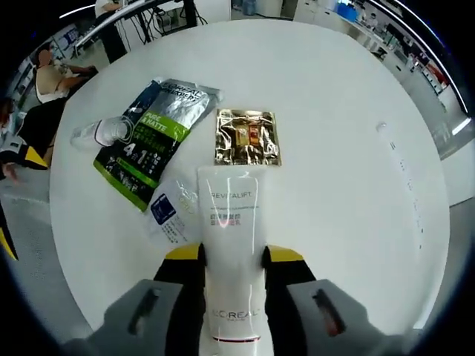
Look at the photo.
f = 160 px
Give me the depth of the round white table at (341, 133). approximately 160 mm
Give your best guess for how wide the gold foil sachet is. approximately 63 mm
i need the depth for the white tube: approximately 114 mm
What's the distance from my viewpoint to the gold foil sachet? approximately 152 mm
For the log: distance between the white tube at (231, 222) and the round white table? approximately 170 mm
